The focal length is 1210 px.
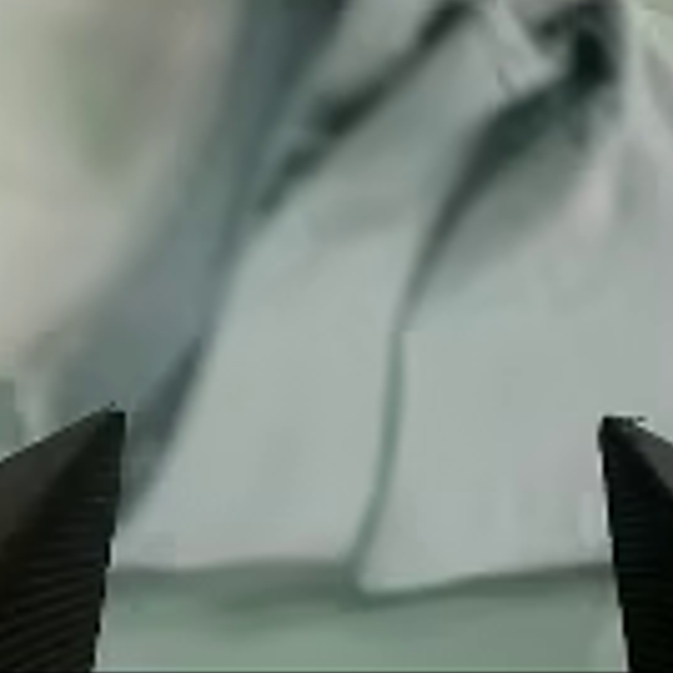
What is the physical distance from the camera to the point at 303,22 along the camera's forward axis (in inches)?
11.14

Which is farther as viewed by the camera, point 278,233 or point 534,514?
point 534,514

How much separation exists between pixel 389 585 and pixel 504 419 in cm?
5.7

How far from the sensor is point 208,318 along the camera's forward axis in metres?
0.289

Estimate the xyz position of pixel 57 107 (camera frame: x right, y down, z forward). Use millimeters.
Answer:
(-59, -49, 257)

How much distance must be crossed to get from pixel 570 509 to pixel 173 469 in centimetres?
13.7

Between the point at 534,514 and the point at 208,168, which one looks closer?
the point at 208,168

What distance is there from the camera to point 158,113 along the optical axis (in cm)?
27.0

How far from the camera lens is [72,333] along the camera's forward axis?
0.271 metres

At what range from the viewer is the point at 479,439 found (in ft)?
1.133

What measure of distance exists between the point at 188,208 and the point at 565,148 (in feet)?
0.387

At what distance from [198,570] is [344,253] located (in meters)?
0.086

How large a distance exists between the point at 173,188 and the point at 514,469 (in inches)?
5.51

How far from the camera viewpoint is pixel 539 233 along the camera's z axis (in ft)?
1.121

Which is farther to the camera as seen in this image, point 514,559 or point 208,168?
point 514,559

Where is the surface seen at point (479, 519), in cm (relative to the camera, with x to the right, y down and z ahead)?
(4.1, 5.3, 35.1)

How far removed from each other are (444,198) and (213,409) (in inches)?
3.29

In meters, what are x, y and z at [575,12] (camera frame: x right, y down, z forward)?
(0.066, -0.090, 0.330)

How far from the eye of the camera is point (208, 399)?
0.294 m

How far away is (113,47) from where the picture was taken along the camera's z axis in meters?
0.261

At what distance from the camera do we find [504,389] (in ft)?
1.137
